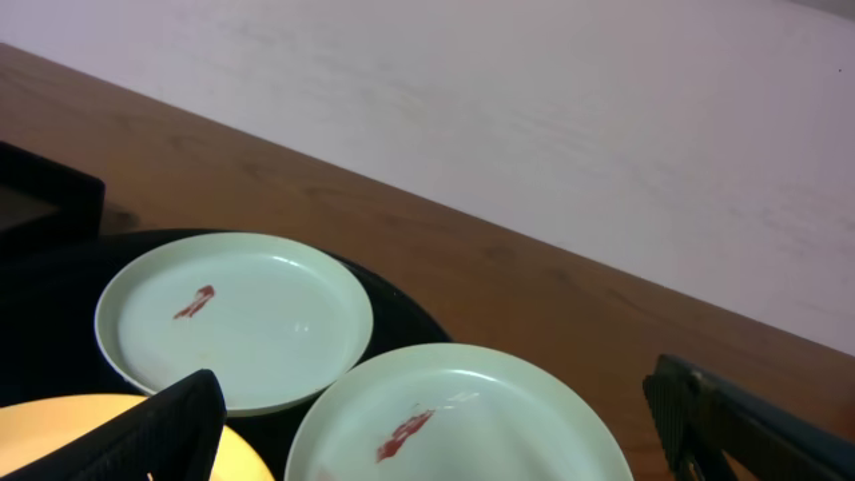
1. How far forward, along the gripper's axis, is the pale yellow plate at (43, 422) from the tips of the jaws? Measure in cm. Number only.
8.0
2. What's the sideways correction so the jaws line up with the pale yellow plate? Measure in cm.
left 18.5
3. camera view, up or down, to get the fingers pointed at the pale yellow plate
down
